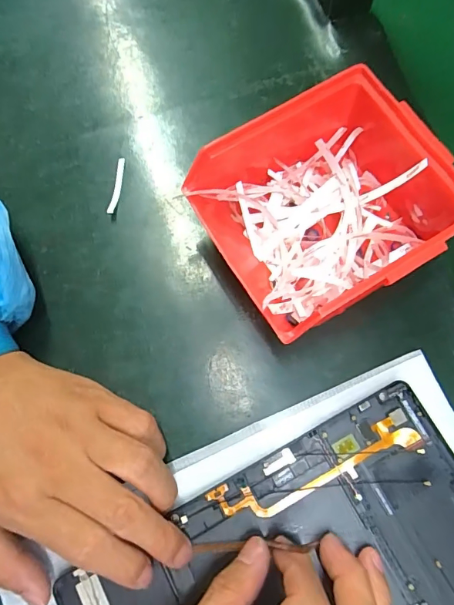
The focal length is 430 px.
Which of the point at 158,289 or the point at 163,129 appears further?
the point at 163,129

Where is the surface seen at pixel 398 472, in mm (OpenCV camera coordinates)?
(103, 101, 249)

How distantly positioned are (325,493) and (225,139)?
0.215m

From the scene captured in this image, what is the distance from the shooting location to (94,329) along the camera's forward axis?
285 mm

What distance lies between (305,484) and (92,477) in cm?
12.1

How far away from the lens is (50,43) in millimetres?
365

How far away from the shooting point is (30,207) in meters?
0.318

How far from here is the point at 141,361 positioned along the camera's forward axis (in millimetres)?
279

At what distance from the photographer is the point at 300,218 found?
0.901ft

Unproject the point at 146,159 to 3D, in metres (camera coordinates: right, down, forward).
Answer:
(-0.059, -0.106, 0.324)

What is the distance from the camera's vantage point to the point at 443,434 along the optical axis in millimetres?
254

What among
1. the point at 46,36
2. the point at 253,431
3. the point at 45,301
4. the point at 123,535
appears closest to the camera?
the point at 123,535

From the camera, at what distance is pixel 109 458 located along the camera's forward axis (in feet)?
0.697

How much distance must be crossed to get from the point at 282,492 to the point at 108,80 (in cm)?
33.1

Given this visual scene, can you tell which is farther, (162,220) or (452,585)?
(162,220)

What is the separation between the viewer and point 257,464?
0.253 metres

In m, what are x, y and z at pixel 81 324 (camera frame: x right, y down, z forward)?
(-0.096, 0.015, 0.286)

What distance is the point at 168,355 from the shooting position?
280 millimetres

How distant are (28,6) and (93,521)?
0.410 meters

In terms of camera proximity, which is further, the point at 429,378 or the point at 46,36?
the point at 46,36

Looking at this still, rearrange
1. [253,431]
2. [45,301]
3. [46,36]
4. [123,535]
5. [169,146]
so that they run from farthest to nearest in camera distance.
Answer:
[46,36] → [169,146] → [45,301] → [253,431] → [123,535]

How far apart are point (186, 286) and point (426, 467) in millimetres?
189

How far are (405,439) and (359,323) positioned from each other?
78 mm
